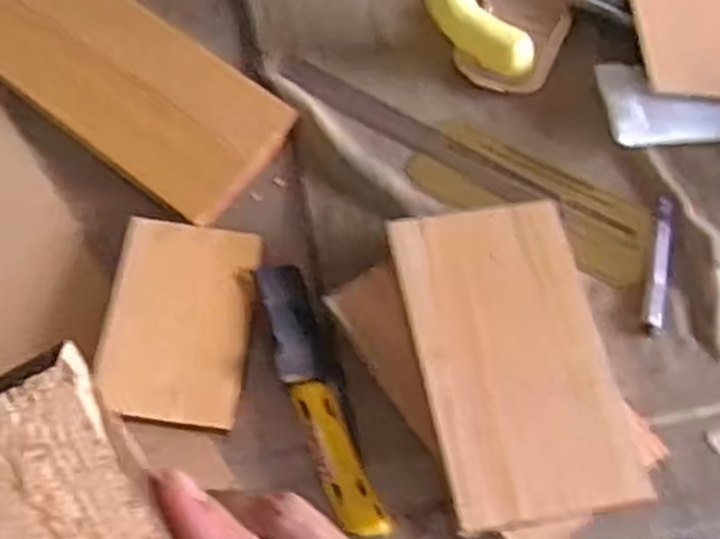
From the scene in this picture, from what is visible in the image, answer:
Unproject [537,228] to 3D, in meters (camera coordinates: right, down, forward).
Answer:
(0.148, -0.036, 0.752)

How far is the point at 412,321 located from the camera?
2.314ft

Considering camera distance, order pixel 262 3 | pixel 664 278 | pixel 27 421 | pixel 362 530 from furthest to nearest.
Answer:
pixel 262 3
pixel 664 278
pixel 362 530
pixel 27 421

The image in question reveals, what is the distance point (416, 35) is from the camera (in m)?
0.87

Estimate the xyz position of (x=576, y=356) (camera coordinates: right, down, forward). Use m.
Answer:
(0.168, 0.067, 0.708)

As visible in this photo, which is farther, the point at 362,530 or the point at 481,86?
the point at 481,86

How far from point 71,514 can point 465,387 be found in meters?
0.47

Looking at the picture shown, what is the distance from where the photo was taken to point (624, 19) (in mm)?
857

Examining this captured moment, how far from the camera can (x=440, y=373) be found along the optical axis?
0.69 metres

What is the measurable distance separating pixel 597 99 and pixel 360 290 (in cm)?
30.3

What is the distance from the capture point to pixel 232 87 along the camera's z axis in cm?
81.0

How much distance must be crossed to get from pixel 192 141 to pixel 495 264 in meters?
0.30

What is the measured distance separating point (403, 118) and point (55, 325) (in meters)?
0.37

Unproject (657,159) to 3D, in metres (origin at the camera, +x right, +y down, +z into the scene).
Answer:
(0.275, -0.103, 0.831)

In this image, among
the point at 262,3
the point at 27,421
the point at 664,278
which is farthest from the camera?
the point at 262,3

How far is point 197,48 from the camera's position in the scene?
2.686 feet

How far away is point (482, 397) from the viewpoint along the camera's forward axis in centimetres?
68.1

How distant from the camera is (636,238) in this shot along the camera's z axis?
788mm

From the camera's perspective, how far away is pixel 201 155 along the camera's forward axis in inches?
31.20

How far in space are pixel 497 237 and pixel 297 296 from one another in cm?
17.5

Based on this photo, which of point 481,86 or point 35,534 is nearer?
point 35,534

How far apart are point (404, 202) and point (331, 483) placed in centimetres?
25.3
